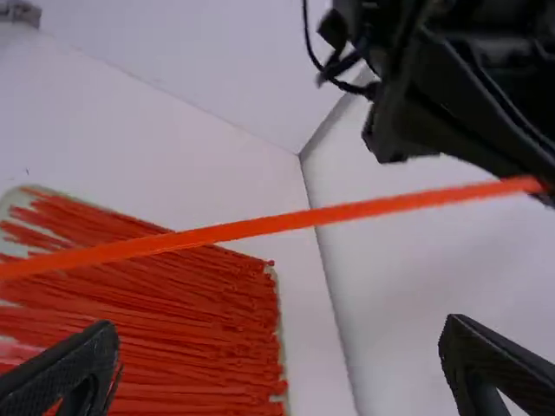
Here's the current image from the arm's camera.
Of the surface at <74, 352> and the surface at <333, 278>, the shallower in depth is the surface at <74, 352>.
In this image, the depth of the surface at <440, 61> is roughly 13.5 centimetres.
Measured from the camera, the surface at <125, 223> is 45.2 centimetres away.
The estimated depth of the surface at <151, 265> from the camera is 43.3 centimetres.
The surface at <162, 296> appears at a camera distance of 41.2 centimetres.
